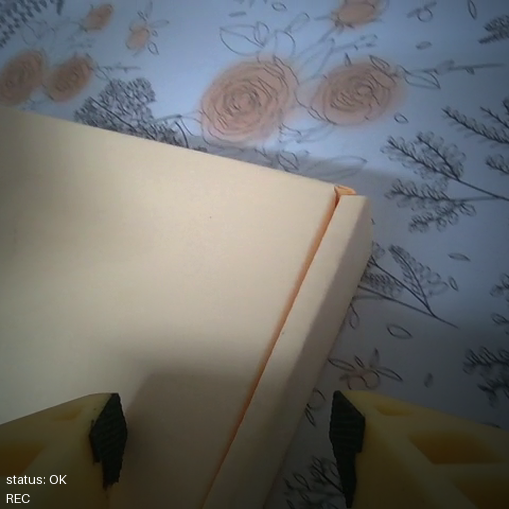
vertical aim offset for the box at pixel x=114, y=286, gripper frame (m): up by 0.018
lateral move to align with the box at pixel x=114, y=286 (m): left by 0.029
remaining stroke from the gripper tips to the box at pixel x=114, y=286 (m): 0.025
